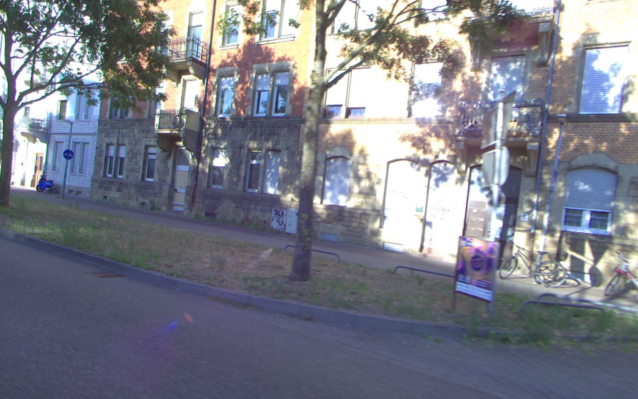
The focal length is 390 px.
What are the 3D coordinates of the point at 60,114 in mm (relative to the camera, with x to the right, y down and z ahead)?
(-18446, -5845, 27944)

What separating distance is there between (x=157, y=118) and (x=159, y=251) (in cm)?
1400

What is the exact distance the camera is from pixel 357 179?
52.4ft

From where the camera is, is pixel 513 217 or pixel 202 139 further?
pixel 202 139

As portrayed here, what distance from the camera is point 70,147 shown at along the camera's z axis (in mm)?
26671

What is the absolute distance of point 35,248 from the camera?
27.5ft

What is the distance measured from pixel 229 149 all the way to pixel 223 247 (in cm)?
945

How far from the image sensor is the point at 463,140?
42.8ft

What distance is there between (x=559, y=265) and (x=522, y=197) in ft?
9.80

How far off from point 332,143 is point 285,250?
6.41 m

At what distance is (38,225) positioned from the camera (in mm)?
10195

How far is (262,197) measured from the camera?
59.8ft

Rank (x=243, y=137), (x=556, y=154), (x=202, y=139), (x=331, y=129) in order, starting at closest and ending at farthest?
1. (x=556, y=154)
2. (x=331, y=129)
3. (x=243, y=137)
4. (x=202, y=139)

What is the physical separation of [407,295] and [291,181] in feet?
35.6

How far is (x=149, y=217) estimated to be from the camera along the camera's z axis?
18087 millimetres

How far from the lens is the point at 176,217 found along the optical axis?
20.0 m

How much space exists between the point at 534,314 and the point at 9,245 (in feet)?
34.2

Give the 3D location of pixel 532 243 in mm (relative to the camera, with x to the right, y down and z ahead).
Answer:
(6791, 1338, 12612)

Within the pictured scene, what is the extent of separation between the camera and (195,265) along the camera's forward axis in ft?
25.2

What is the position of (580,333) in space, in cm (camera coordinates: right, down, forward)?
(404, 198, 608)

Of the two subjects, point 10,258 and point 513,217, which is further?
point 513,217

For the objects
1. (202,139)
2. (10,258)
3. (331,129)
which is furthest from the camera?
(202,139)

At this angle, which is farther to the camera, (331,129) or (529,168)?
(331,129)
